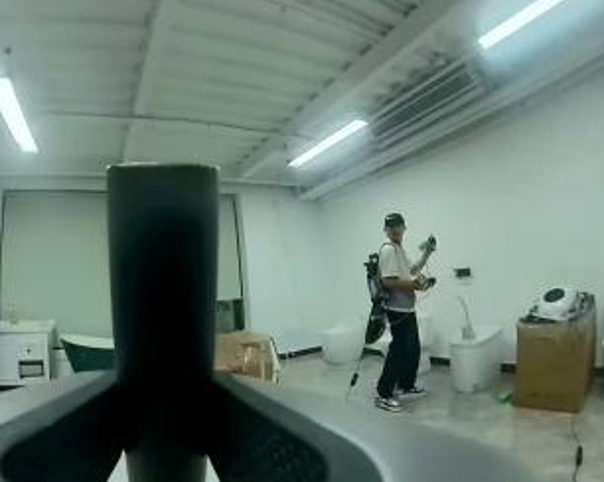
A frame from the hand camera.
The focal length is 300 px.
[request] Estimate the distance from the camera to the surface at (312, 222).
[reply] about 5.25m
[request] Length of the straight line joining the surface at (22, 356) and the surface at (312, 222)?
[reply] about 4.63m
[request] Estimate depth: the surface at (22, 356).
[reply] about 2.07m
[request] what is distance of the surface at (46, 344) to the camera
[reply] about 2.27m
